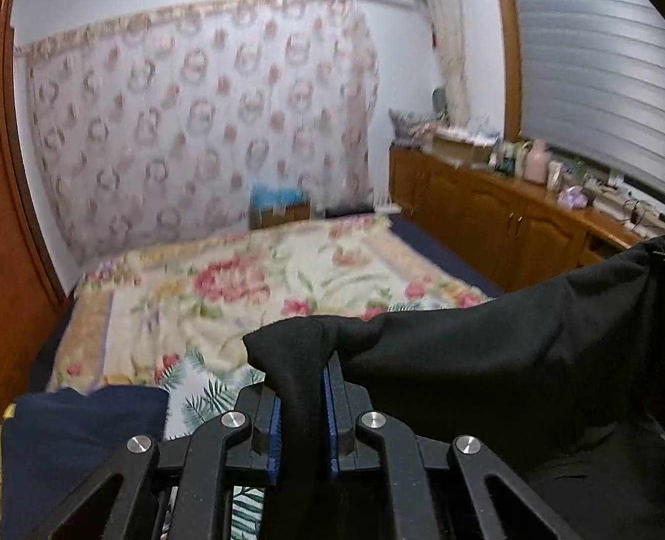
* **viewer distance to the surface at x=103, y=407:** 0.15 m.
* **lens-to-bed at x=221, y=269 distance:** 1.00 m.
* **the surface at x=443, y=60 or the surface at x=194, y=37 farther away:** The surface at x=443, y=60.
